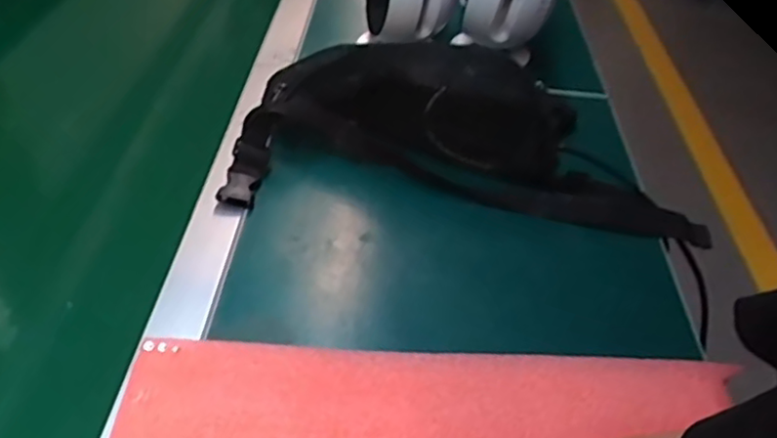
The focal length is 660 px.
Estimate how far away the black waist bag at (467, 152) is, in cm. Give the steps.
Opposite edges: (216, 195), (712, 242)
Physical size ≈ 43.9 cm
Apparent size = √((712 − 216)² + (242 − 195)²) = 498 px
Depth = focal length × physical size / apparent size = 660 × 43.9 / 498 = 58.2 cm
